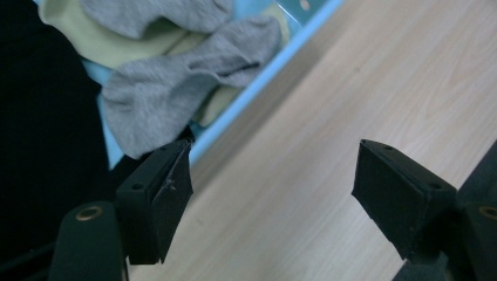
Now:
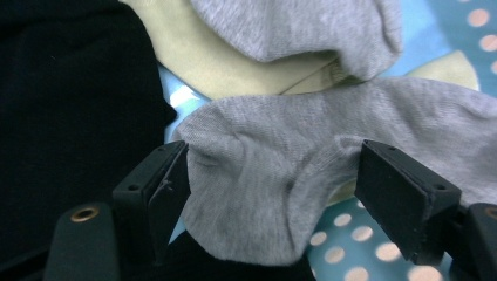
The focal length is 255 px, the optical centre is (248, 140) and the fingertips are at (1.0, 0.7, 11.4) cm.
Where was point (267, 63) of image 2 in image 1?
[143, 39]
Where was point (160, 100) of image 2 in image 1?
[87, 78]
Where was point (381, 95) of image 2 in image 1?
[220, 37]
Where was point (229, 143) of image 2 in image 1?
[131, 90]
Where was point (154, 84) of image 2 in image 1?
[80, 69]
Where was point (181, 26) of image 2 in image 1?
[90, 32]
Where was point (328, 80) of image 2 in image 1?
[193, 41]
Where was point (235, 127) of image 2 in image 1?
[130, 79]
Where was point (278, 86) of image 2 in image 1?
[157, 51]
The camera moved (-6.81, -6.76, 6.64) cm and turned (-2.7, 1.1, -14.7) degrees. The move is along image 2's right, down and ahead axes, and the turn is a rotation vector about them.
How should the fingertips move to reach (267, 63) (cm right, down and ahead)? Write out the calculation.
In image 1: (143, 39)
Lens distortion: small
Without the rotation = (143, 39) rotated by (2.7, -1.1, 14.7) degrees = (166, -1)
Shift in x = 166 - 267 = -101 px
Pixels from centre = 166 - 248 = -82 px
Depth = (focal length × move right - pixels from centre × move ahead) / shift = (255 × (-6.81) - (-82) × 6.64) / (-101) = (-1736.55 - (-544.48)) / (-101) = -1192.07 / (-101) = 11.8 cm
Right of the camera = (x - centre x) × depth / focal length = (267 - 248) × 11.8 / 255 = 0.9 cm
Down from the camera = (y - centre y) × depth / focal length = (63 - 140) × 11.8 / 255 = -3.6 cm
Offset = (right, down, depth) - fingertips = (0.9, -3.6, 11.8) - (1.0, 0.7, 11.4) = (-0.1, -4.3, 0.4) cm
Between the fingers? no
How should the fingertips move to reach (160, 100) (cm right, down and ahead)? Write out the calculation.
In image 1: (87, 78)
Lens distortion: small
Without the rotation = (87, 78) rotated by (2.7, -1.1, 14.7) degrees = (101, 24)
Shift in y = 24 - 100 = -76 px
Pixels from centre = 24 - 140 = -116 px
Depth = (focal length × move down - pixels from centre × move ahead) / shift = (255 × (-6.76) - (-116) × 6.64) / (-76) = (-1723.8 - (-770.24)) / (-76) = -953.56 / (-76) = 12.5 cm
Right of the camera = (x - centre x) × depth / focal length = (160 - 248) × 12.5 / 255 = -4.3 cm
Down from the camera = (y - centre y) × depth / focal length = (100 - 140) × 12.5 / 255 = -2.0 cm
Offset = (right, down, depth) - fingertips = (-4.3, -2.0, 12.5) - (1.0, 0.7, 11.4) = (-5.3, -2.7, 1.1) cm
Between the fingers? no
